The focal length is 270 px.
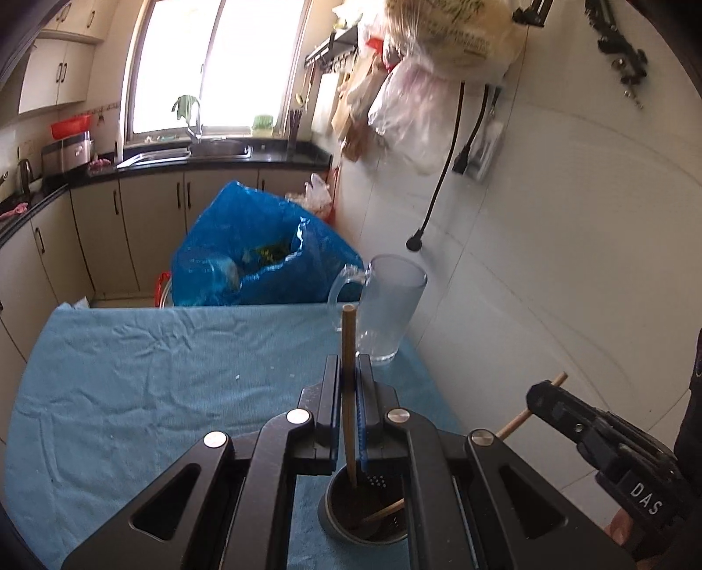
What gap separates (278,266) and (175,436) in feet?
1.143

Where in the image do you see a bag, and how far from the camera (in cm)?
(246, 250), 65.8 cm

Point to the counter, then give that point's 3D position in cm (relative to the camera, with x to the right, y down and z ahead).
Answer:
(153,373), at (-27.1, 11.1, 29.1)

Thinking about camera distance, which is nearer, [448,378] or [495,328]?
[495,328]

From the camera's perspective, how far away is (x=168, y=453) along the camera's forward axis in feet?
0.711

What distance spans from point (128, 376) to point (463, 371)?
571 mm

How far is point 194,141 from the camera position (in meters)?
1.117

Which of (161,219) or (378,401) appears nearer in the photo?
(378,401)

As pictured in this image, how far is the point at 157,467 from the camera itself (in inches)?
7.77

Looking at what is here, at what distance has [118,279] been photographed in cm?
113.9

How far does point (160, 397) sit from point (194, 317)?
15.5cm

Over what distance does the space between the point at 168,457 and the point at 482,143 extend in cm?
65.2

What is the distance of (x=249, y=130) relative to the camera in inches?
57.15

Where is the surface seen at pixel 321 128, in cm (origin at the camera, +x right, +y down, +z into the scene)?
(-14.5, -87.4, 122.8)

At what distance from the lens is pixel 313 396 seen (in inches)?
3.70

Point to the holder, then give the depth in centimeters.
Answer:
(363, 504), 18.6 centimeters

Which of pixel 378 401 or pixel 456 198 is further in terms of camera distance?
pixel 456 198

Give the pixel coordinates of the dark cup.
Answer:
[346,521]

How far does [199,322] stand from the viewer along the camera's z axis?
0.387 meters

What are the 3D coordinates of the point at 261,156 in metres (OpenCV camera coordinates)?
(-0.438, -0.689, 1.182)

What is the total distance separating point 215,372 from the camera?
32.7 centimetres

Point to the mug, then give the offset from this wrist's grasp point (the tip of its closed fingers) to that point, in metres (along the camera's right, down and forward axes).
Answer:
(386, 307), offset (0.049, -0.018, 0.214)
